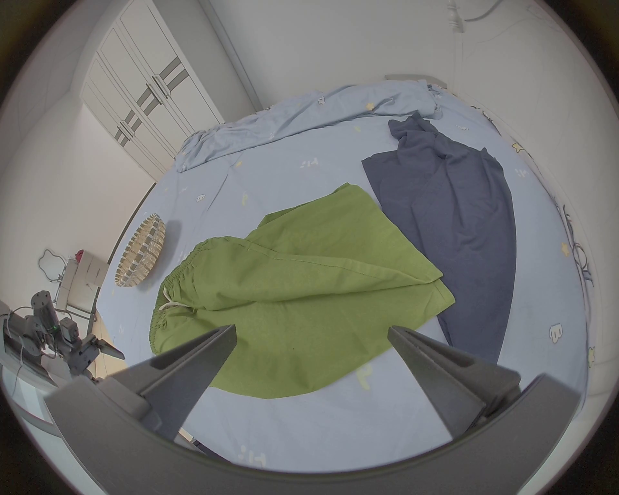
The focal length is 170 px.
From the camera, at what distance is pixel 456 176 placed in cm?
26.5

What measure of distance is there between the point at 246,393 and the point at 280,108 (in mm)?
963

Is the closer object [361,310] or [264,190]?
[361,310]

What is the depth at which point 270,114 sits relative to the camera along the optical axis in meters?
0.62

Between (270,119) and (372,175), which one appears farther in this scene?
(270,119)

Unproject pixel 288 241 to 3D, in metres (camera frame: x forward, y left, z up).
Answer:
(0.293, 0.037, 0.012)

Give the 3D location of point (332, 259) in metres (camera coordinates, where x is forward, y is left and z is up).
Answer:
(0.219, -0.031, -0.016)

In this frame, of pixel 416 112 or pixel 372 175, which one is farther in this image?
pixel 416 112

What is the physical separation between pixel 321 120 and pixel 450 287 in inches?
24.87

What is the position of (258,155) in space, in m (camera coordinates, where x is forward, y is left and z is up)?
(0.541, 0.183, 0.330)

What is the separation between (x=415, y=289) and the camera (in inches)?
7.63

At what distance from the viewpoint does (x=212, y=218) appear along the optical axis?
42.7 cm

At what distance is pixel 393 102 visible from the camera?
0.44 meters

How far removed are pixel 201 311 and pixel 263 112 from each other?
1022 mm

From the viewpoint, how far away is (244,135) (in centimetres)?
62.5

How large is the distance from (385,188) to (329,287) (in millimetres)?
232

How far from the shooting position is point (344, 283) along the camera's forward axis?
203 mm

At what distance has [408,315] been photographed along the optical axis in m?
0.18

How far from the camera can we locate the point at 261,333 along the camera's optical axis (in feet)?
0.76

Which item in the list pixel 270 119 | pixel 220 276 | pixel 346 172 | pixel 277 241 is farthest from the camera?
pixel 270 119

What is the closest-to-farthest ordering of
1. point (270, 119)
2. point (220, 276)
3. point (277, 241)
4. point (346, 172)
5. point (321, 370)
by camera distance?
point (321, 370)
point (220, 276)
point (277, 241)
point (346, 172)
point (270, 119)

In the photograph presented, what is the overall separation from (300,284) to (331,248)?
8.7 centimetres

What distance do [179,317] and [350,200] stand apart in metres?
0.39
